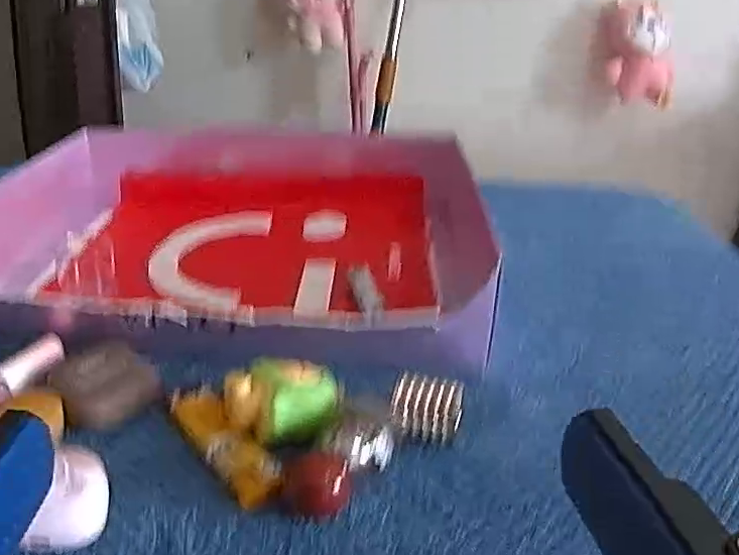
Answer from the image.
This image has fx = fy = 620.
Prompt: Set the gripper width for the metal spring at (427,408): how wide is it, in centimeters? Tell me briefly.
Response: The metal spring at (427,408) is roughly 3.2 cm across.

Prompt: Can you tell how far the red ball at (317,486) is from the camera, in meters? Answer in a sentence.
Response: Relative to the camera, the red ball at (317,486) sits at a depth of 0.213 m.

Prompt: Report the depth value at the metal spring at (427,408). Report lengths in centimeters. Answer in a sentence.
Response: The metal spring at (427,408) is at a depth of 25.0 cm.

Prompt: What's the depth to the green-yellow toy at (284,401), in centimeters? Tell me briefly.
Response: The green-yellow toy at (284,401) sits 24.0 cm from the camera.

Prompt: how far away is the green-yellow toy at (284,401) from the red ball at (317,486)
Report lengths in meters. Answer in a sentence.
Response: The segment joining the red ball at (317,486) and the green-yellow toy at (284,401) has a length of 0.039 m.

